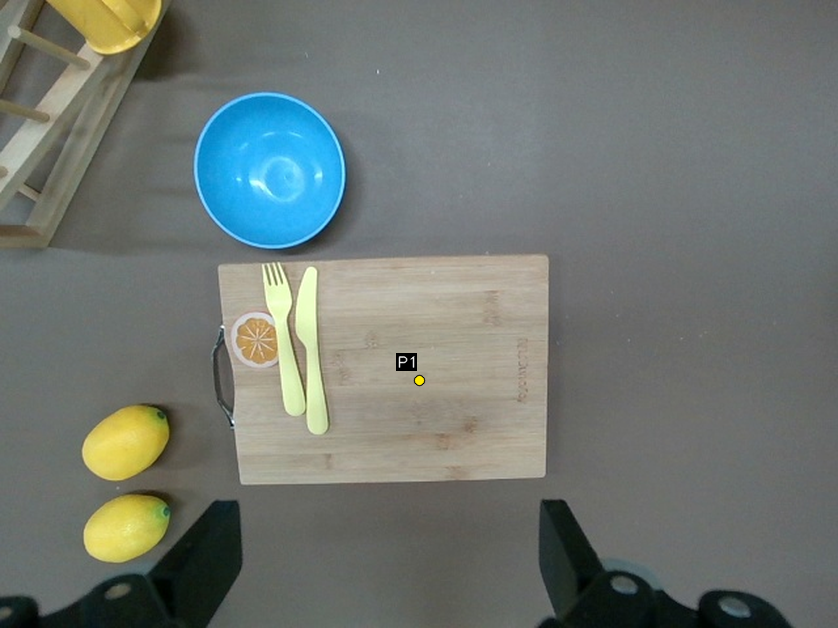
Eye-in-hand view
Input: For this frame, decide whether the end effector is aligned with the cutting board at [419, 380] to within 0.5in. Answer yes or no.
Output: no
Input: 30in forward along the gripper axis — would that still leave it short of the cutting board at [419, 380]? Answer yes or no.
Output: no
